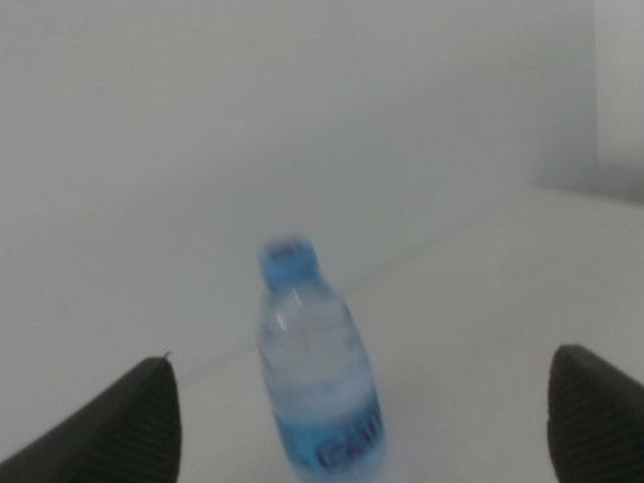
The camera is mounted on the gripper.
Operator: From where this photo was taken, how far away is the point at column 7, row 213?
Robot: 41.4 centimeters or so.
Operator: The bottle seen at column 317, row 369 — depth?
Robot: Close to 33.9 centimeters.
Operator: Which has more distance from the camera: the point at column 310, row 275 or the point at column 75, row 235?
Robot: Probably the point at column 75, row 235.
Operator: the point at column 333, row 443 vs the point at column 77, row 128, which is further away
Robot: My answer is the point at column 77, row 128.
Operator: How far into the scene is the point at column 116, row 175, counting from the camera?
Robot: 44.8 centimeters.
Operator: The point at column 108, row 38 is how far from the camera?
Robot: Depth: 41.8 centimeters.
